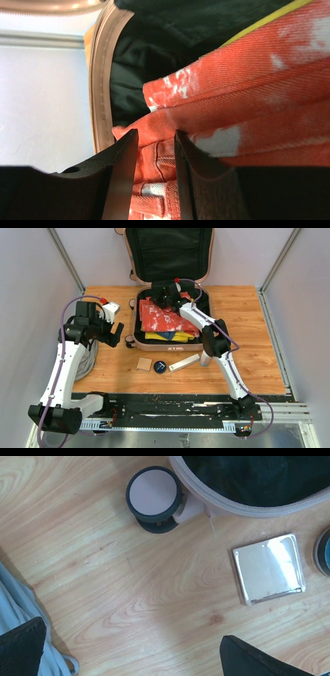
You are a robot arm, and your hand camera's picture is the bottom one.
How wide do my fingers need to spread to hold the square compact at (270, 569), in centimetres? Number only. 7.0
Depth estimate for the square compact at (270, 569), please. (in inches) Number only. 13.2
